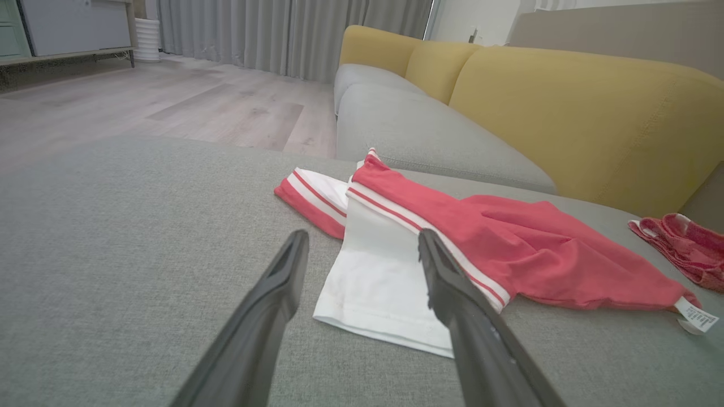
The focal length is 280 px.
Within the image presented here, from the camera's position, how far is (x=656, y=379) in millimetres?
203

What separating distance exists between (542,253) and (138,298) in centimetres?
31.5

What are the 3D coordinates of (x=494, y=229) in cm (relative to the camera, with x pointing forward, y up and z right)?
(24.7, -1.3, 11.9)

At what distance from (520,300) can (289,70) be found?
12.282 feet

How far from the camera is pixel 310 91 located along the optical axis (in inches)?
110.78

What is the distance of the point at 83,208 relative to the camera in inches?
9.20

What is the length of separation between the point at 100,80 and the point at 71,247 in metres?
2.414

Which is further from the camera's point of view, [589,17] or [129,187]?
[589,17]

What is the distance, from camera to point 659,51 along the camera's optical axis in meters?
0.815

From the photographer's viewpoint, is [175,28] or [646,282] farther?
[175,28]

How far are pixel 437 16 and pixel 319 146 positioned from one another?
2.441 meters

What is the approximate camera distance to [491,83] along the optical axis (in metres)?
1.201

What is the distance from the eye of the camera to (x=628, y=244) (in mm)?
382

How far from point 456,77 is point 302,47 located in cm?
236.8

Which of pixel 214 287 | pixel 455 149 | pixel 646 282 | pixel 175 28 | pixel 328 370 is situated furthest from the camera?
pixel 175 28

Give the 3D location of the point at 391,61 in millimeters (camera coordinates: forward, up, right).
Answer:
(2553, 1433, 273)

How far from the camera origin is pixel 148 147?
0.366 m

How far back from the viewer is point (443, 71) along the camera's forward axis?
1698 mm

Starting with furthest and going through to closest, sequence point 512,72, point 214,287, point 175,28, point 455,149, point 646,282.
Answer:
point 175,28
point 512,72
point 455,149
point 646,282
point 214,287

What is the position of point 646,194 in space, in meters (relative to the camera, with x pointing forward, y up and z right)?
(0.657, 0.052, 0.711)

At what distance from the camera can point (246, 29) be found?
307.2cm

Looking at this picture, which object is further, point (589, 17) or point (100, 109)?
point (100, 109)

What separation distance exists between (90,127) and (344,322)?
63.73 inches
